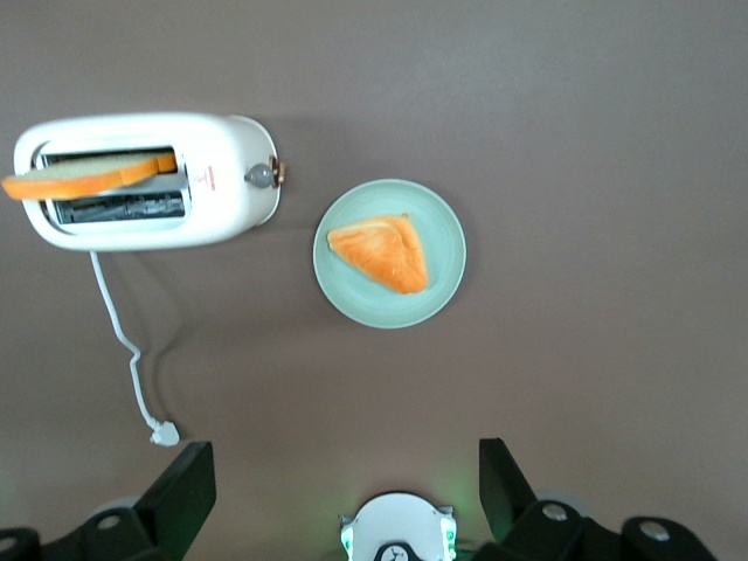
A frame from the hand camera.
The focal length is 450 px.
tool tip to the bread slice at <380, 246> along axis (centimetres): 42
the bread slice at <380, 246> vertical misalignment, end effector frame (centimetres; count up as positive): 4
